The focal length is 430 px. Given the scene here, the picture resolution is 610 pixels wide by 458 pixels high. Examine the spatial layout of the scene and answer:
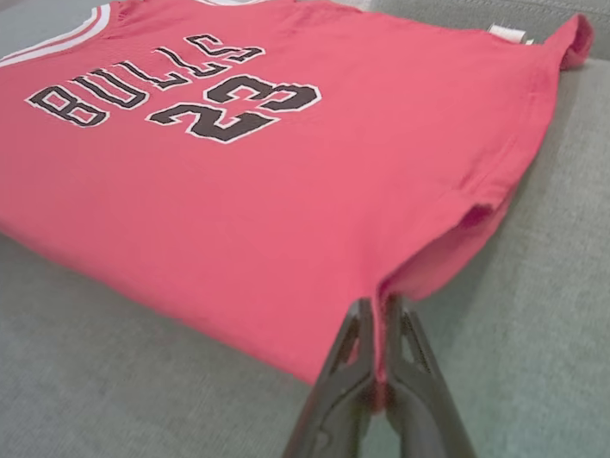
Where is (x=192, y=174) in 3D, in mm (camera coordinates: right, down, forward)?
(-56, -27, 233)

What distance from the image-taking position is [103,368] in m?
0.213

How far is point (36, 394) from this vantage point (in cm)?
21.6

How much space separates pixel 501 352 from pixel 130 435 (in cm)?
16.5

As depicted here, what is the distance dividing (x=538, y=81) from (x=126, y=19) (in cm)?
34.6

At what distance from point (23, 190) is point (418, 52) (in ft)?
0.823

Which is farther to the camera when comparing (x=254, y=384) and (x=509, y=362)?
(x=254, y=384)

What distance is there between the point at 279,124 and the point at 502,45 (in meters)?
0.170

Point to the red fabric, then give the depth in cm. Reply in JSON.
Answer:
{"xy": [238, 191], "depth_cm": 21.7}

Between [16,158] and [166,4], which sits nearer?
[16,158]

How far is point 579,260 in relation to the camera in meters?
0.179

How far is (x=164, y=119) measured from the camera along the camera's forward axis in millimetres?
278

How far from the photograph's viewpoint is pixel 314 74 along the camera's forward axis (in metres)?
0.301

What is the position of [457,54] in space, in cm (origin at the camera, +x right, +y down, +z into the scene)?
(10.4, -12.0, 29.1)

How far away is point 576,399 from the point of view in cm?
14.6

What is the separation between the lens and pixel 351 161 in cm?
22.1

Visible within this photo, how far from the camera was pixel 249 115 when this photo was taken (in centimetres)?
27.0

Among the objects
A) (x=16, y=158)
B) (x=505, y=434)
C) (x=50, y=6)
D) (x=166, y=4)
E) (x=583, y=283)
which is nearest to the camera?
(x=505, y=434)
